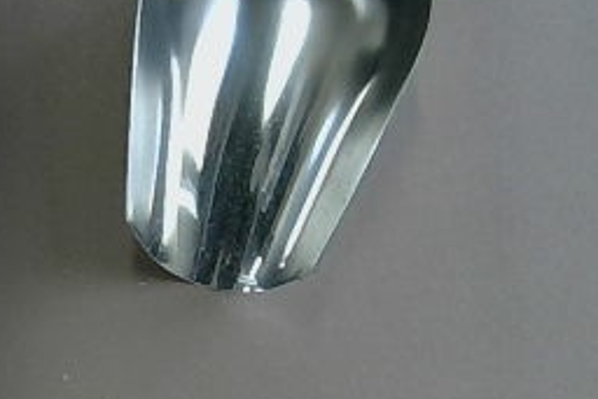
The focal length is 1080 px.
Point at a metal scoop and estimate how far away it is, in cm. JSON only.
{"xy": [274, 94], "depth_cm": 37.4}
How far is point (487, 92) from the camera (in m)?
0.40
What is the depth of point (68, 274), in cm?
39.3
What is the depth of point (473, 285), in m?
0.39
